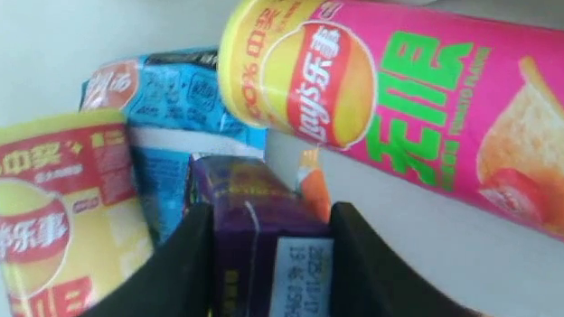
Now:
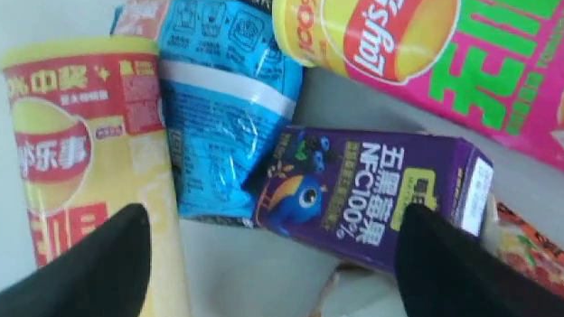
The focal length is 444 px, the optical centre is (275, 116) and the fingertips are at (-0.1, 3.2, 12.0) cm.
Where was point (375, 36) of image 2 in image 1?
[311, 110]
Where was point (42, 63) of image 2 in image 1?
[14, 144]
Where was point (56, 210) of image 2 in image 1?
[38, 291]
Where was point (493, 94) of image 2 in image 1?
[421, 158]
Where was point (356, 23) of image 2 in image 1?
[293, 99]
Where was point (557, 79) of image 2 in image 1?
[470, 145]
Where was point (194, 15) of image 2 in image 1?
[157, 84]
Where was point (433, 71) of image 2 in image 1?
[367, 140]
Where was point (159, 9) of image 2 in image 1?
[122, 79]
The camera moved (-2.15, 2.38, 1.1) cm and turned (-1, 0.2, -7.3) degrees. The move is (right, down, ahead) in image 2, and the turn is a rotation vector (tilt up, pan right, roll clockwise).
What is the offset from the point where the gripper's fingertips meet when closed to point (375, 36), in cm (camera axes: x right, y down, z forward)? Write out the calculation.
Same point in image 1: (311, 110)
Lens distortion: small
Corrected for the turn = (311, 110) rotated by (1, -0.2, 7.3) degrees = (310, 107)
Parallax in y = 107 - 36 = 71 px
Pixels from centre = 107 - 116 = -9 px
Depth = (focal length × move down - pixels from centre × move ahead) / parallax = (444 × 2.38 - (-9) × 1.1) / 71 = (1056.72 - (-9.9)) / 71 = 1066.62 / 71 = 15.0 cm
Right of the camera = (x - centre x) × depth / focal length = (375 - 275) × 15.0 / 444 = 3.4 cm
Down from the camera = (y - centre y) × depth / focal length = (36 - 116) × 15.0 / 444 = -2.7 cm
From the fingertips = (right, down, depth) - fingertips = (3.4, -2.7, 15.0) - (-0.1, 3.2, 12.0) = (3.5, -5.9, 3.0) cm
If I closed now, would that point be between the fingertips? no
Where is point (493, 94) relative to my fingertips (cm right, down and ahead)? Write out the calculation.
Same point in image 1: (421, 158)
Lens distortion: small
Corrected for the turn = (421, 158) rotated by (1, -0.2, 7.3) degrees = (413, 168)
Parallax in x = 413 - 493 = -80 px
Pixels from centre = 413 - 275 = 138 px
Depth = (focal length × move right - pixels from centre × move ahead) / parallax = (444 × (-2.15) - 138 × 1.1) / (-80) = (-954.6 - 151.8) / (-80) = -1106.4 / (-80) = 13.8 cm
Right of the camera = (x - centre x) × depth / focal length = (493 - 275) × 13.8 / 444 = 6.8 cm
Down from the camera = (y - centre y) × depth / focal length = (94 - 116) × 13.8 / 444 = -0.7 cm
From the fingertips = (right, down, depth) - fingertips = (6.8, -0.7, 13.8) - (-0.1, 3.2, 12.0) = (6.9, -3.9, 1.8) cm
If I closed now, would that point be between the fingertips? no
